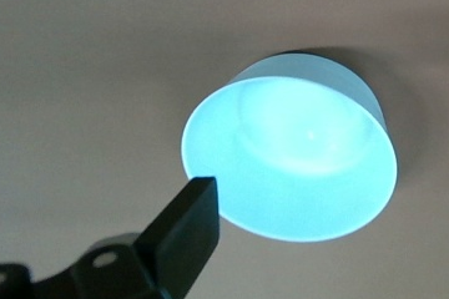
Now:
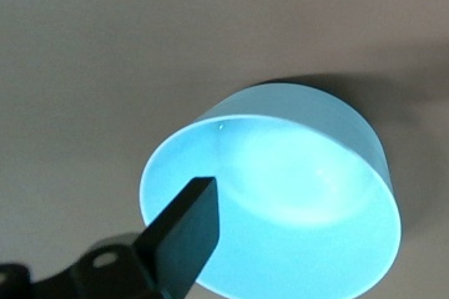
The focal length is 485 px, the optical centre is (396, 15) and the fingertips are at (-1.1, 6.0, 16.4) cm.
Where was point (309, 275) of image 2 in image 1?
[316, 215]
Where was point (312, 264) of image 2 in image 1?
[318, 206]
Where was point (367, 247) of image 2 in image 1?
[364, 192]
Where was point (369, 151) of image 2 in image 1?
[374, 108]
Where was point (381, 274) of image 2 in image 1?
[376, 213]
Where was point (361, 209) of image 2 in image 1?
[360, 161]
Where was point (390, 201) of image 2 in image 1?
[388, 153]
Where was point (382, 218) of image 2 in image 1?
[378, 169]
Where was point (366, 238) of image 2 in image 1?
[364, 185]
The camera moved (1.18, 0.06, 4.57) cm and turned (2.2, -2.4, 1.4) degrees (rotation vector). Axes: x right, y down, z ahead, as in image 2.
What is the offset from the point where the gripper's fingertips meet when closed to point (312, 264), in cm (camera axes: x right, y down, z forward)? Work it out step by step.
Match in image 1: (318, 206)
Lens distortion: small
Corrected for the turn = (318, 206) rotated by (-2.2, 2.4, -1.4) degrees = (343, 228)
Parallax in y = 228 - 264 = -36 px
Pixels from centre = 228 - 15 = 213 px
Depth = (focal length * move down - pixels from centre * move ahead) / parallax = (485 * 0.06 - 213 * 4.57) / (-36) = (29.1 - 973.41) / (-36) = -944.31 / (-36) = 26.2 cm
Right of the camera: about -4.6 cm
Down from the camera: about 13.6 cm
Offset = (right, down, depth) - fingertips = (-4.6, 13.6, 26.2) - (-1.1, 6.0, 16.4) = (-3.5, 7.6, 9.8) cm
Would closing now pinch that exact spot? no
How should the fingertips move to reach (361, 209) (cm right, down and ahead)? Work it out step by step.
Match in image 1: (360, 161)
Lens distortion: small
Corrected for the turn = (360, 161) rotated by (-2.2, 2.4, -1.4) degrees = (384, 182)
Parallax in y = 182 - 209 = -27 px
Pixels from centre = 182 - 15 = 167 px
Depth = (focal length * move down - pixels from centre * move ahead) / parallax = (485 * 0.06 - 167 * 4.57) / (-27) = (29.1 - 763.19) / (-27) = -734.09 / (-27) = 27.2 cm
Right of the camera = (x - centre x) * depth / focal length = (361 - 396) * 27.2 / 485 = -2.0 cm
Down from the camera = (y - centre y) * depth / focal length = (209 - 15) * 27.2 / 485 = 10.9 cm
Offset = (right, down, depth) - fingertips = (-2.0, 10.9, 27.2) - (-1.1, 6.0, 16.4) = (-0.9, 4.9, 10.8) cm
Would closing now pinch that exact spot? no
